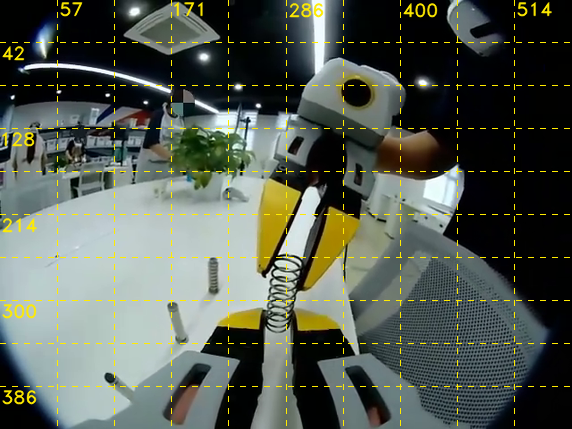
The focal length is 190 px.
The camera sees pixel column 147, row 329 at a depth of 157 millimeters.
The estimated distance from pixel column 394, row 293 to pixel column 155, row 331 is 334 millimeters.
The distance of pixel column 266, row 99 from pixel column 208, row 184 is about 4501 millimeters.
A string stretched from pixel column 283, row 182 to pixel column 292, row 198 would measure 12 millimeters.
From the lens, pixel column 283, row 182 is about 104 millimeters away.
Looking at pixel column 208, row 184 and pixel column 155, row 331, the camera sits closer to pixel column 155, row 331.
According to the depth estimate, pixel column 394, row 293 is 239 millimeters from the camera.
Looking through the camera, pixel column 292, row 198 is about 99 millimeters away.
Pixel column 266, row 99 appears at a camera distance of 4108 millimeters.
